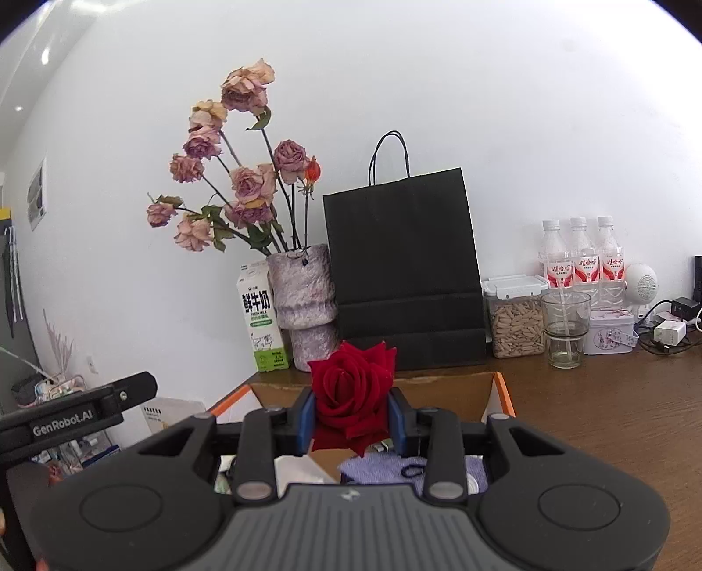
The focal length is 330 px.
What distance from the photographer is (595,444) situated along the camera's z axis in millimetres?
258

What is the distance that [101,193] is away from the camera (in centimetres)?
89.3

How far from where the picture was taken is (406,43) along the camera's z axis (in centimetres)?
50.5

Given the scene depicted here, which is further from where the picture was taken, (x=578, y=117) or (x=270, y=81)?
(x=578, y=117)

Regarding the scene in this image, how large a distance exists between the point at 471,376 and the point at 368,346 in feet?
0.872

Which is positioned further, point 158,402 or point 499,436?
point 158,402

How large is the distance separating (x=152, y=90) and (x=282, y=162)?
75.9cm

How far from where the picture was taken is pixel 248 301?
0.668 metres

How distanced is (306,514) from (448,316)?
512 mm

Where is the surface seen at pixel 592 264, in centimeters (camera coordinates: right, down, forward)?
(44.8, -9.8, 47.9)

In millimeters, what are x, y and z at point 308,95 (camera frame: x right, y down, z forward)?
(-97, -494, 601)

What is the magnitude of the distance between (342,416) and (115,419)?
0.376 ft

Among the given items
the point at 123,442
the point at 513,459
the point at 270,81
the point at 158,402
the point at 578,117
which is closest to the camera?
the point at 513,459

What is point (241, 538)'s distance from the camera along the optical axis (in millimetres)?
42

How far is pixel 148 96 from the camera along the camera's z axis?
28.56 inches

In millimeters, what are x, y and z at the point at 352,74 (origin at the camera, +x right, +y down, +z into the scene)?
(3, -520, 560)

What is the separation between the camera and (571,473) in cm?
5.2

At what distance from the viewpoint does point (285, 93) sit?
614mm

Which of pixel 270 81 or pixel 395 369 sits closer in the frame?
pixel 270 81

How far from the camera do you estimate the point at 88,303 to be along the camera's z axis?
107.8cm

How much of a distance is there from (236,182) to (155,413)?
3.384 ft

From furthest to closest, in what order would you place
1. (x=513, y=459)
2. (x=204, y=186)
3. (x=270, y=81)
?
(x=204, y=186) → (x=270, y=81) → (x=513, y=459)

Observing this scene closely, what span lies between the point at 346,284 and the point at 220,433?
1.657 ft
